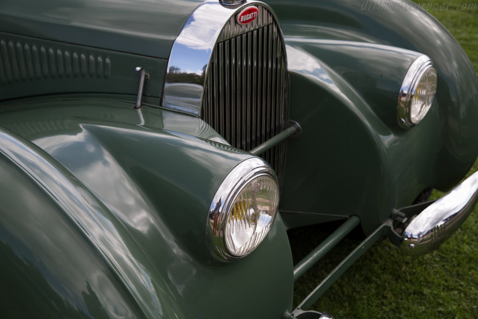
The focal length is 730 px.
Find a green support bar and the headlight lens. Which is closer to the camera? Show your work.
Green support bar: pixel (343, 266), depth ≈ 197.7 cm
Headlight lens: pixel (242, 210), depth ≈ 157.4 cm
Compare the depths: 157.4 < 197.7
Closer: headlight lens
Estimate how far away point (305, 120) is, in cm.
222.8
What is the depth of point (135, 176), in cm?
159.1
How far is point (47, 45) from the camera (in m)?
1.931
